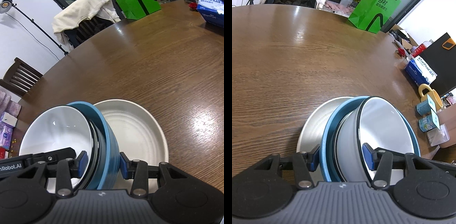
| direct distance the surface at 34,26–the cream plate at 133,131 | 1.855 m |
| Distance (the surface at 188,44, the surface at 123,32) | 0.292 m |
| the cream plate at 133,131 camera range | 0.210 m |
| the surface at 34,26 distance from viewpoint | 1.187 m |
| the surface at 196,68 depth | 0.233 m |
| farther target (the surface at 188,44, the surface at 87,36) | the surface at 87,36 |
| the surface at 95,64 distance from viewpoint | 0.432 m |
